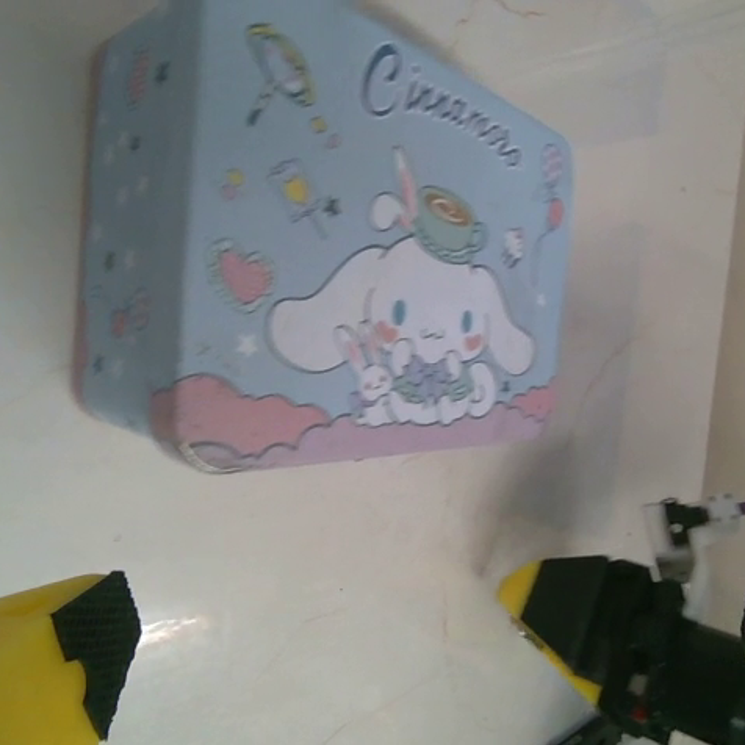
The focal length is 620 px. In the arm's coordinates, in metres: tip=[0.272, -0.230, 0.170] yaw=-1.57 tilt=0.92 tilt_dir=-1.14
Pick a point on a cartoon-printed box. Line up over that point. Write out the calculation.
Cartoon-printed box: pixel (327, 238)
Going straight down, the gripper lands at: (62, 456)
Gap right in the picture ≈ 0.046 m
Gap up in the picture ≈ 0.064 m
Picture right, in the arm's axes = (cos(yaw), sin(yaw)) = (cos(-1.57), sin(-1.57)) = (0.001, -1.000)
Picture up, in the arm's axes = (-sin(yaw), cos(yaw)) = (1.000, 0.001)
Move = gap right * picture right + gap up * picture up = 0.046 * (0.001, -1.000) + 0.064 * (1.000, 0.001) = (0.064, -0.046) m
Target = tip + move = (0.272, -0.230) + (0.064, -0.046) = (0.336, -0.276) m
Distance to move = sqrt(0.064^2 + (-0.046)^2) = 0.079 m
Lined up to begin with (within 0.02 m)? 0.079 >= 0.02, so no
